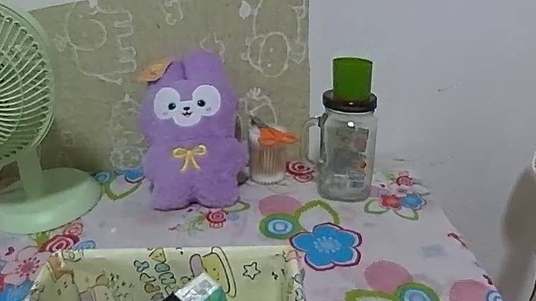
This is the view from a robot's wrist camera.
Input: If the purple plush toy were moved halfway toward the green lid, would it then be left of the green lid in the camera's view?
Output: Yes.
Input: Looking from the camera, on which side of the purple plush toy would you find the green lid, left or right?
Output: Right.
